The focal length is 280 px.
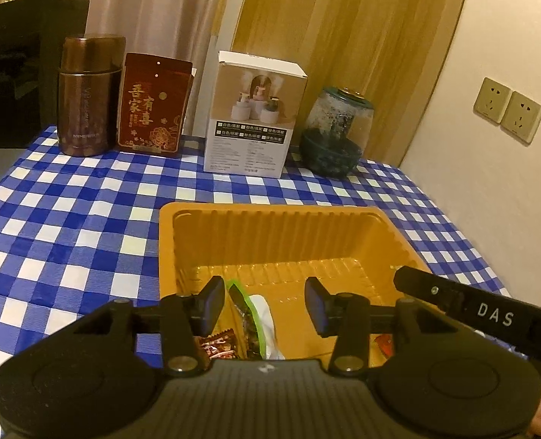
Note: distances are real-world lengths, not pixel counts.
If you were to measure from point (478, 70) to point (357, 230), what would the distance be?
0.522 m

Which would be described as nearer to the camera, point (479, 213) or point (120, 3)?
point (479, 213)

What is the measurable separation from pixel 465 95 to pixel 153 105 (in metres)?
0.661

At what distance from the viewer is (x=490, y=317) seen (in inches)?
3.93

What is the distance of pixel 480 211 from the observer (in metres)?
0.484

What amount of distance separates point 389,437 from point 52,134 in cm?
60.4

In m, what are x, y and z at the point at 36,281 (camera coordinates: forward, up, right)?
(0.203, -0.063, -0.230)

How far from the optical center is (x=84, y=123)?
1.164 ft

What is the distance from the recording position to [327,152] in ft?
1.646

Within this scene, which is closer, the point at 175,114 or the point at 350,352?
the point at 350,352

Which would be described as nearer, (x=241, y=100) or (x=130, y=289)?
(x=130, y=289)

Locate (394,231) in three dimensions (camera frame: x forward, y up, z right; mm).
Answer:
(329, -16, 154)

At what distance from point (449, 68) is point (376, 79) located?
0.227 meters

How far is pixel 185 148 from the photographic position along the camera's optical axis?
0.493 m

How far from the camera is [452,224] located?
0.545 meters

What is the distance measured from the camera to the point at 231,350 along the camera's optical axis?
214mm

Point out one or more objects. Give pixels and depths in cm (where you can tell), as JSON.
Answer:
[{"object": "brown-red wrapped candy", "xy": [218, 347], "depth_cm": 21.3}, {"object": "brown metal canister", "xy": [85, 99], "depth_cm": 33.5}, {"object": "dark green lid", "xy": [334, 92], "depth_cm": 47.1}, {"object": "white carton", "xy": [253, 114], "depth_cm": 40.5}, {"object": "orange plastic tray", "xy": [273, 224], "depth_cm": 30.7}, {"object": "green-edged white snack packet", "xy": [262, 315]}]

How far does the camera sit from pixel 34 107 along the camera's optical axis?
445 mm
